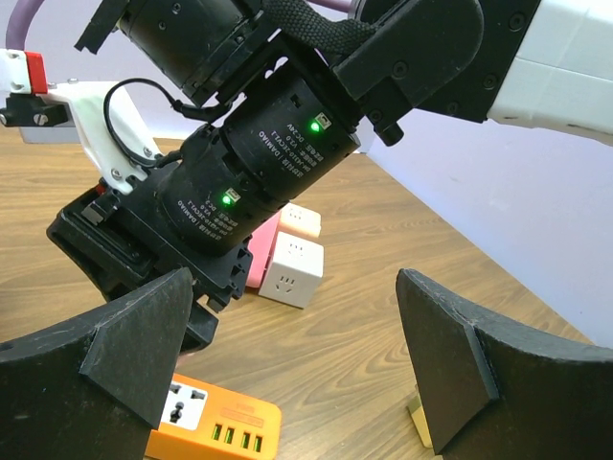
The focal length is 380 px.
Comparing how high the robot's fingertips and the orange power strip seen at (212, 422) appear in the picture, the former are higher.
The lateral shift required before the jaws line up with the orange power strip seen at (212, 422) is 65 millimetres left.
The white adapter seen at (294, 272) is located 268 millimetres from the end effector's fingertips.
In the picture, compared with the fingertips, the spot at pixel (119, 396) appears lower.
